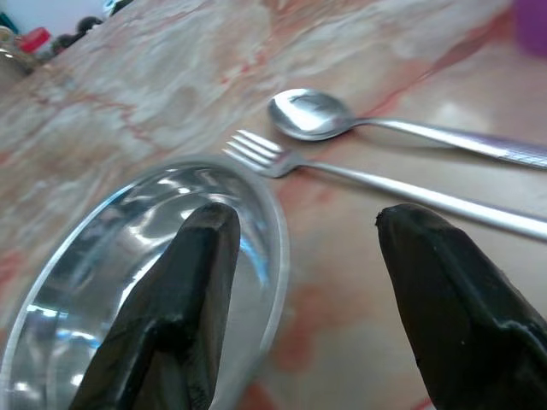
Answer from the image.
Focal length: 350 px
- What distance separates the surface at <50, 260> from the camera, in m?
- 0.173 m or so.
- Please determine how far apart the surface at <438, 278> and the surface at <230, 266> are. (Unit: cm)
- roughly 4.7 cm
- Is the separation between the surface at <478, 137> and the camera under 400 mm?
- yes
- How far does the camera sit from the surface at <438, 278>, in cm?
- Approximately 6.7 cm.
